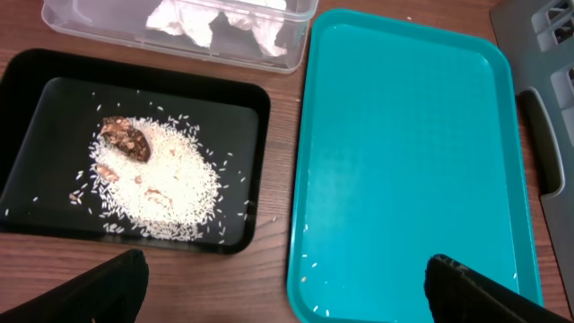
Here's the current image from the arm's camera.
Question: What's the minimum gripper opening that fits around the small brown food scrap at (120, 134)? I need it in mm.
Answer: 26 millimetres.

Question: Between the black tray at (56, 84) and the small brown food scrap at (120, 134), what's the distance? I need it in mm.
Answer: 108 millimetres.

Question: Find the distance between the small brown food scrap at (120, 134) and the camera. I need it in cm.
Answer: 30.4 centimetres.

